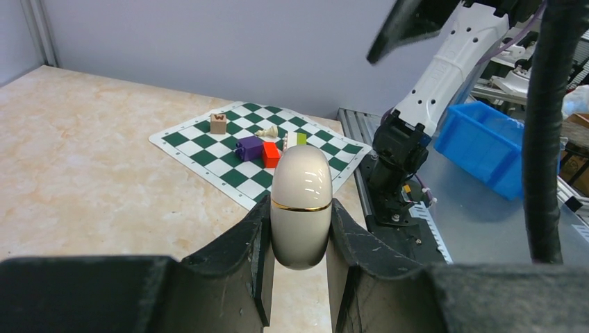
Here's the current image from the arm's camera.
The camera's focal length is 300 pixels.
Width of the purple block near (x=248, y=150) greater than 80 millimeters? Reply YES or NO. NO.
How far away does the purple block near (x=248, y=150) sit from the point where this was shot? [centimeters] 54.8 centimeters.
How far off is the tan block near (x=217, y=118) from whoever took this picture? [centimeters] 60.6 centimeters.
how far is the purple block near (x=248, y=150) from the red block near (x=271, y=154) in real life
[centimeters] 4.3 centimeters.
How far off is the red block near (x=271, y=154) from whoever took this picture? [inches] 22.0 inches.
